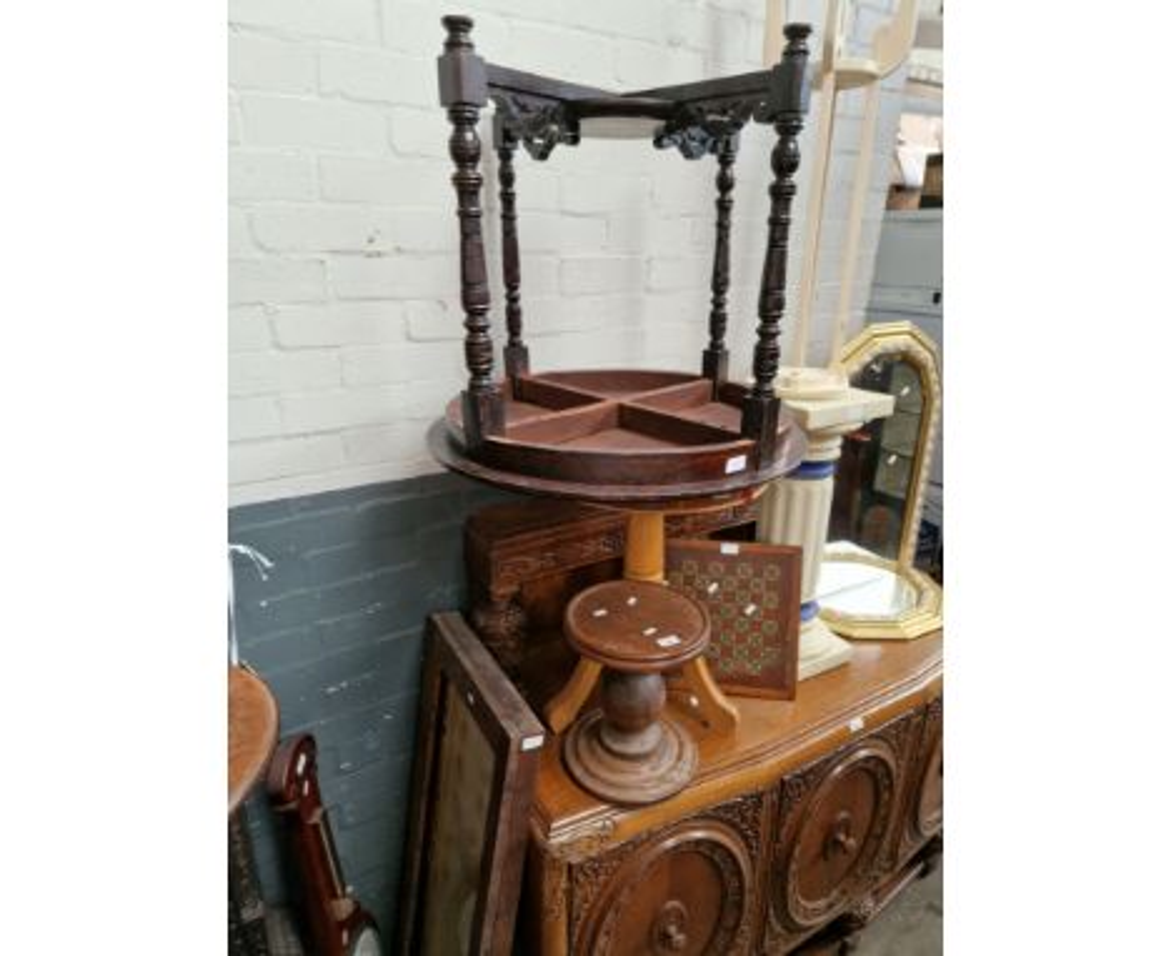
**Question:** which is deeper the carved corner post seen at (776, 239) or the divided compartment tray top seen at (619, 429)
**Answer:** the divided compartment tray top

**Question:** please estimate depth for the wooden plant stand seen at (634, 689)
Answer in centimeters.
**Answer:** about 136.5 cm

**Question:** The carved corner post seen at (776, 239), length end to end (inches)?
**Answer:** about 24.7 in

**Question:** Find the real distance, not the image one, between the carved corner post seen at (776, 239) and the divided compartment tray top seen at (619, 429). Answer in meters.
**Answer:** about 0.404 m

